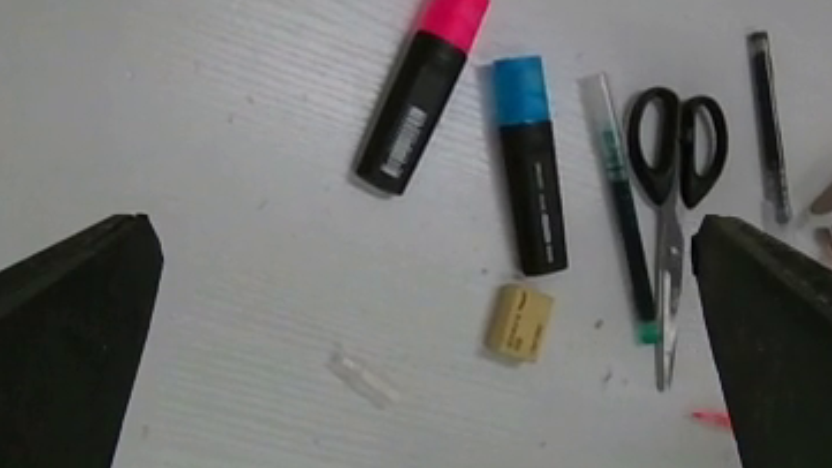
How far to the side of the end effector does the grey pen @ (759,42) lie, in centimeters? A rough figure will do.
18 centimeters to the right
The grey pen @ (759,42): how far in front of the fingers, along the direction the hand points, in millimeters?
286 millimeters
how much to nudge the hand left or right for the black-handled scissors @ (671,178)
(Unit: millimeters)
117 millimeters to the right
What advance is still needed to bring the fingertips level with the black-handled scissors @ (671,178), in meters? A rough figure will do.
0.20 meters
